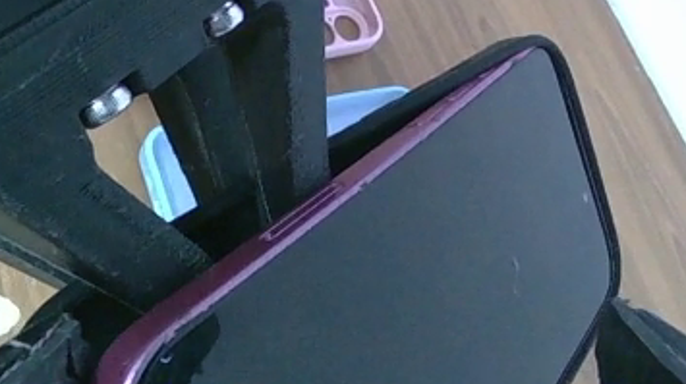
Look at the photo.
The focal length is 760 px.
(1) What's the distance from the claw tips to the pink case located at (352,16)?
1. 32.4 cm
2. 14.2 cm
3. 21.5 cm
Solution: 1
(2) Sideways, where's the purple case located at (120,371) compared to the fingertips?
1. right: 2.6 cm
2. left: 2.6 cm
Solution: 2
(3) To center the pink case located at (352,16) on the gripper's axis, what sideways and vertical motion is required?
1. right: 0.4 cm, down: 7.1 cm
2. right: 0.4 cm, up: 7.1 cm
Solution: 1
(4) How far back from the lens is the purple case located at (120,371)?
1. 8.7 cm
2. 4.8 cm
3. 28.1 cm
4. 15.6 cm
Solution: 1
